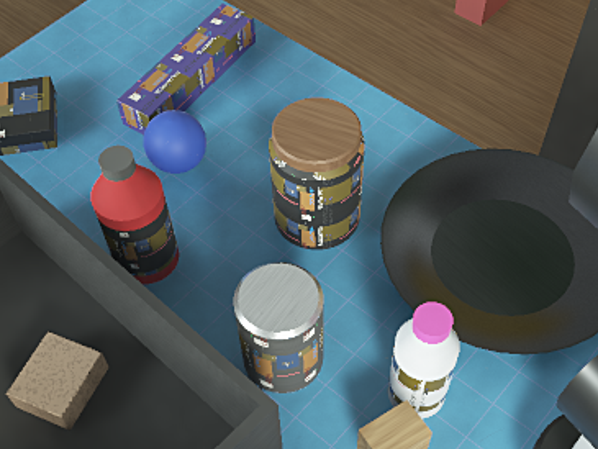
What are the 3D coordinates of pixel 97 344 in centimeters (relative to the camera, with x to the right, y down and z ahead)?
(-19.0, 11.4, 75.6)

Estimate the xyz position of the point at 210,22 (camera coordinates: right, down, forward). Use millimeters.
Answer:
(-105, -238, 970)

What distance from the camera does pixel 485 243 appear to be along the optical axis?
32.05 inches

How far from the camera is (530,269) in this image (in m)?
0.794

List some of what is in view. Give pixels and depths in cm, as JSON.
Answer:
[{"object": "ball", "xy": [174, 141], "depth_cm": 83.2}, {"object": "bottle", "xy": [423, 359], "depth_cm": 63.0}, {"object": "box", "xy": [20, 117], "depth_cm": 89.8}, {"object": "jar", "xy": [317, 172], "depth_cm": 72.4}]

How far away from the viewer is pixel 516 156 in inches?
33.69

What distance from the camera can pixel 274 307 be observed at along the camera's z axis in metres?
0.652

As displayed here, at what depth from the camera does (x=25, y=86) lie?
92.7cm

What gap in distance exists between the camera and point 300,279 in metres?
0.668

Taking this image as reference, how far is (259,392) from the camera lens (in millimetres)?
597

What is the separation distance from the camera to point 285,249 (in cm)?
82.0
